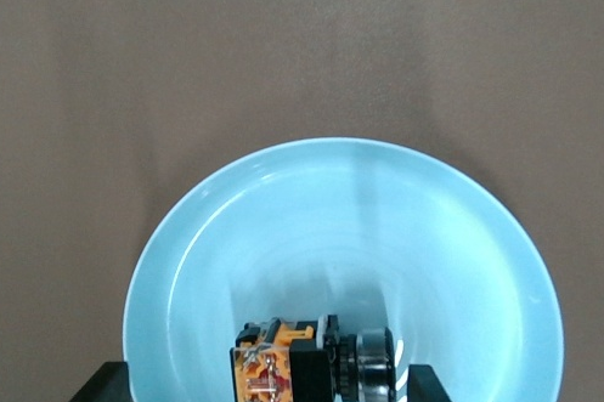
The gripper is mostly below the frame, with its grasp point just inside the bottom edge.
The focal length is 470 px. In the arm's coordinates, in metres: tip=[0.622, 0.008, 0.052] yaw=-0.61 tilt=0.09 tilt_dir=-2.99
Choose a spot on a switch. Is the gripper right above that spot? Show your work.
Switch: at (312, 367)
Spot straight below the gripper: (277, 353)
Offset right in the image ≈ 0.015 m
Offset up in the image ≈ -0.004 m
Image right, in the arm's axes = (cos(yaw), sin(yaw)) = (cos(-0.61), sin(-0.61)) = (0.820, -0.573)
Image up, in the arm's axes = (-sin(yaw), cos(yaw)) = (0.573, 0.820)
Move = offset right · image right + offset up · image up = 0.015 · (0.820, -0.573) + (-0.004) · (0.573, 0.820) = (0.010, -0.012) m
Target = tip + move = (0.622, 0.008) + (0.010, -0.012) = (0.632, -0.004) m
Length of the move = √(0.010² + (-0.012)²) = 0.016 m
Lined up (within 0.02 m)? 0.016 < 0.02, so yes
